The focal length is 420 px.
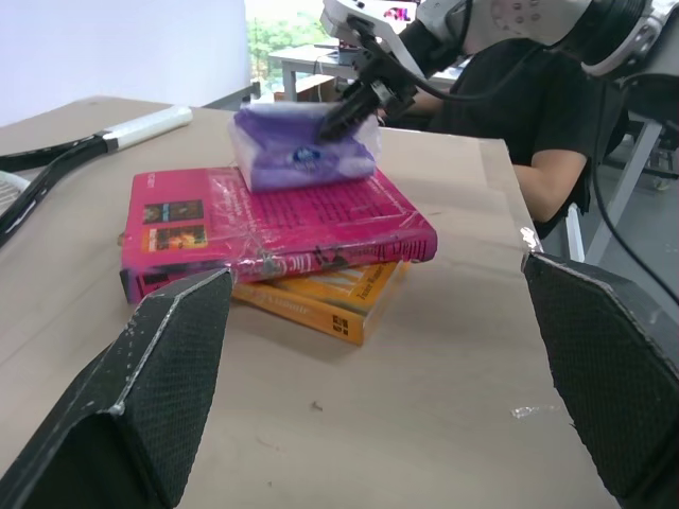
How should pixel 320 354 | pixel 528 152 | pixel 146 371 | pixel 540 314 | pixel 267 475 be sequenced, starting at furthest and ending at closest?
1. pixel 528 152
2. pixel 320 354
3. pixel 267 475
4. pixel 540 314
5. pixel 146 371

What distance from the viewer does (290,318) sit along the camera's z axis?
0.966 ft

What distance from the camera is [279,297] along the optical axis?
0.285 meters

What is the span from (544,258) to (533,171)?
740 millimetres

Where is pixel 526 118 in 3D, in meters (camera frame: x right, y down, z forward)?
(0.351, -0.261, 0.782)

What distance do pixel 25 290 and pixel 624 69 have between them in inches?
18.37

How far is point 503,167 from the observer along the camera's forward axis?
1.833 ft

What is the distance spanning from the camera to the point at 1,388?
0.782 ft

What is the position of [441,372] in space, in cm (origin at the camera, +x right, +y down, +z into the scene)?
(6.5, 7.5, 26.8)

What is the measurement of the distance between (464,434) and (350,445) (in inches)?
2.50

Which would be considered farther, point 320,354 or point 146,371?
point 320,354

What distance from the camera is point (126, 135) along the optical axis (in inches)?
22.23

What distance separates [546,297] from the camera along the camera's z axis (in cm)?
9.1

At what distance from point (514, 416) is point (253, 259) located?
7.24 inches

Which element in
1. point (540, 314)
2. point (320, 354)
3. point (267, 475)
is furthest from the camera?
point (320, 354)

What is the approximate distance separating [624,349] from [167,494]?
0.076 meters

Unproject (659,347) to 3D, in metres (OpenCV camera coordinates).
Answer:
(0.047, 0.013, 0.060)

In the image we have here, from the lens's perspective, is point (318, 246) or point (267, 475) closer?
point (267, 475)

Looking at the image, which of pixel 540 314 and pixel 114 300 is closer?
pixel 540 314

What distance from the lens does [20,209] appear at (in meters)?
0.388

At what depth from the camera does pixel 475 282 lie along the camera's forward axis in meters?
0.352

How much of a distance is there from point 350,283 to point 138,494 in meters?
0.228

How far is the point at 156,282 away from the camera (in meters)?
0.266
